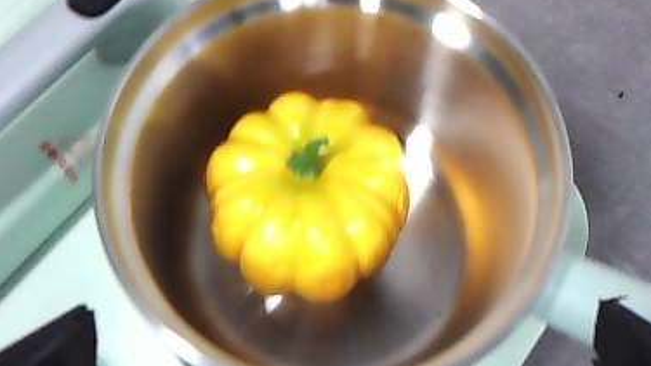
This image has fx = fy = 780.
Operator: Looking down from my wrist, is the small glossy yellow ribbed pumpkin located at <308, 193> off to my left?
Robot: Yep.
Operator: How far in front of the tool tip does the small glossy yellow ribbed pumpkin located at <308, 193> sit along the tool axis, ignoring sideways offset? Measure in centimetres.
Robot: 15.8
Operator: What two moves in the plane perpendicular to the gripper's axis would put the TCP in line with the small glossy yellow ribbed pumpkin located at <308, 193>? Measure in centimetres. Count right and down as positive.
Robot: (-1.4, 5.0)
